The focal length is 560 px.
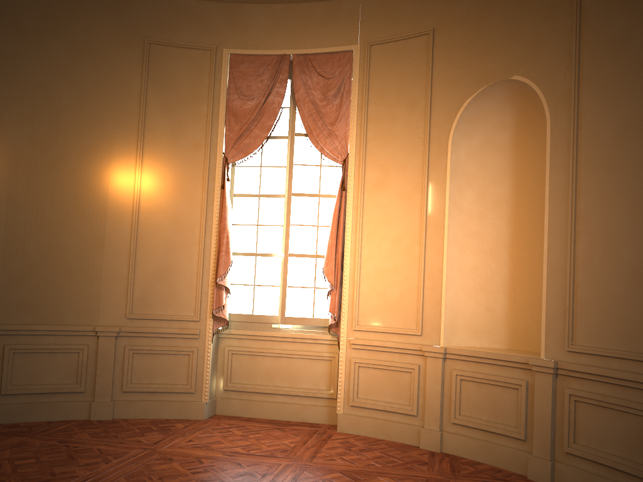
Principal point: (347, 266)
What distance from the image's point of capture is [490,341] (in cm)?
497

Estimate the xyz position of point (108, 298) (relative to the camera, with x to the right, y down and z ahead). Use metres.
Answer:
(-2.32, 0.31, 5.41)

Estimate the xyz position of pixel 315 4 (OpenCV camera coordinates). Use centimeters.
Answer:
(-32, -267, 566)

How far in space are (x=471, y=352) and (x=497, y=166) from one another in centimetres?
171

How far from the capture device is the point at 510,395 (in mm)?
4365

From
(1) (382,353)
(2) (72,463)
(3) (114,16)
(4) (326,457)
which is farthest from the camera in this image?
(3) (114,16)

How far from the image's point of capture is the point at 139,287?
550 centimetres

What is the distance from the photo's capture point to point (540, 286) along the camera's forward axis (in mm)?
4675

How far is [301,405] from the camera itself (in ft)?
18.4

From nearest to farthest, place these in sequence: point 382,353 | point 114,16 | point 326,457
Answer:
point 326,457 < point 382,353 < point 114,16

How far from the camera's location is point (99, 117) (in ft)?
17.9

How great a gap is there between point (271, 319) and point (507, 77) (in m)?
3.18

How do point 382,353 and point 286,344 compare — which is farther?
point 286,344

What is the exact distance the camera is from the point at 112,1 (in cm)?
552

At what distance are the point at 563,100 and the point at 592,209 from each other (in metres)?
0.89

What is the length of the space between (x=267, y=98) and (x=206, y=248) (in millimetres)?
1653

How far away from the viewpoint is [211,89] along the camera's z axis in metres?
5.68

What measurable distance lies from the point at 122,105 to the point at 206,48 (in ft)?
3.38

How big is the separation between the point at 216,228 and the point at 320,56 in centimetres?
204

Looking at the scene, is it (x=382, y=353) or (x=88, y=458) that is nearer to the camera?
(x=88, y=458)

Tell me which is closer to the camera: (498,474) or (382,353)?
(498,474)

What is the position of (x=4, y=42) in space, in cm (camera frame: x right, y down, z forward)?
(-312, -204, 507)

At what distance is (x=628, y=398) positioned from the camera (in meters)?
3.55
